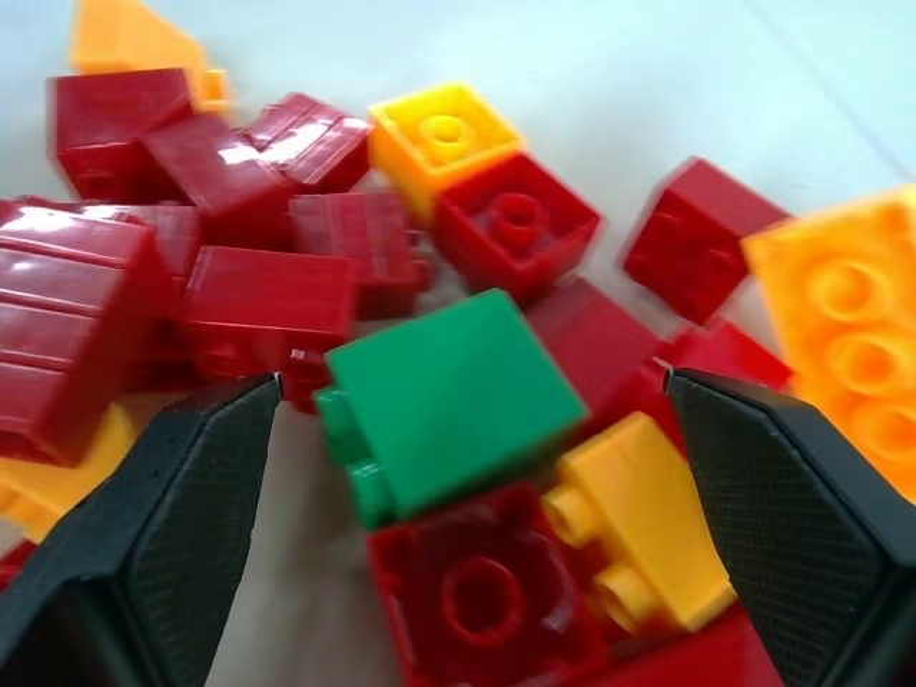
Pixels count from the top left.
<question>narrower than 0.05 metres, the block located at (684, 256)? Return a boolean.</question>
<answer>true</answer>
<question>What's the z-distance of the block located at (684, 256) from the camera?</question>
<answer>0.141 metres</answer>
